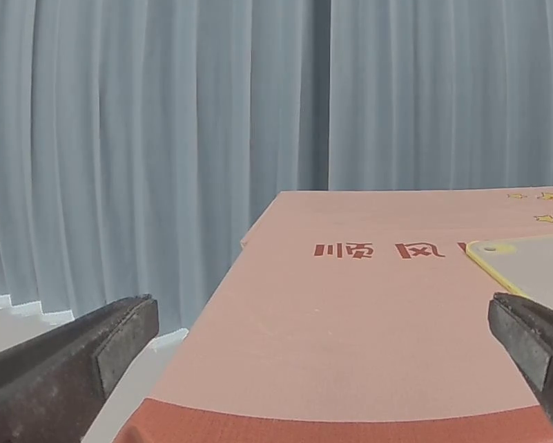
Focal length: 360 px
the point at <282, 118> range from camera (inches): 44.6
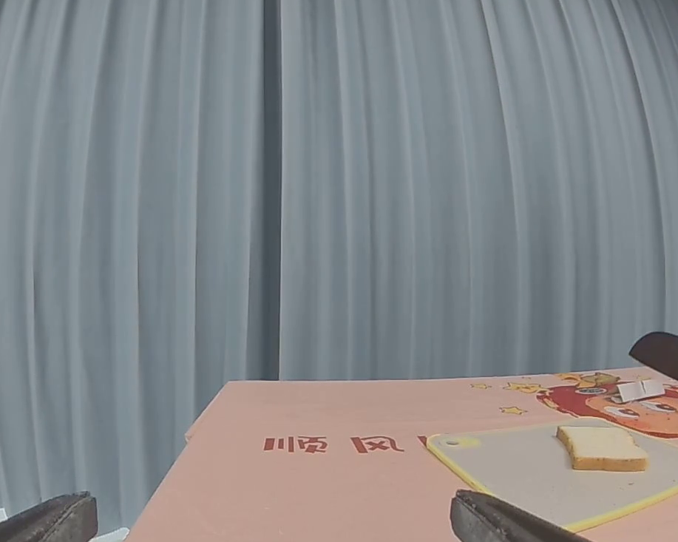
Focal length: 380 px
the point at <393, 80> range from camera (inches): 50.4
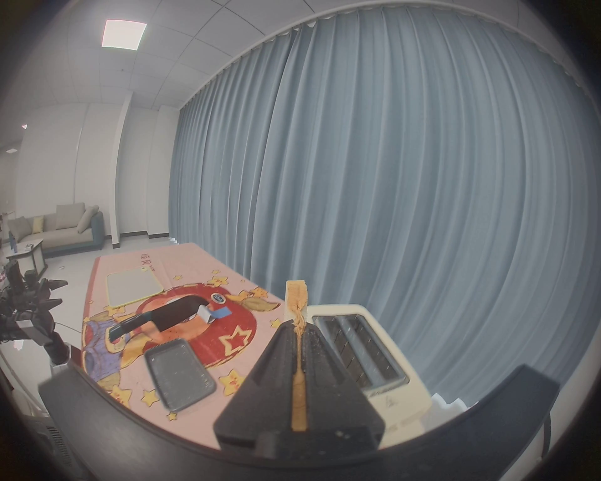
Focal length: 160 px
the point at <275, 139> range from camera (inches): 41.4
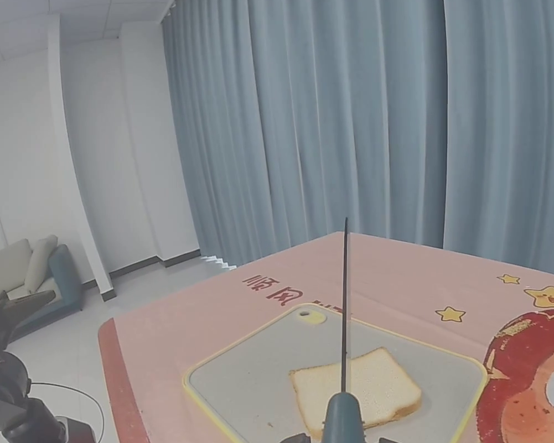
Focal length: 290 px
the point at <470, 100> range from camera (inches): 31.2
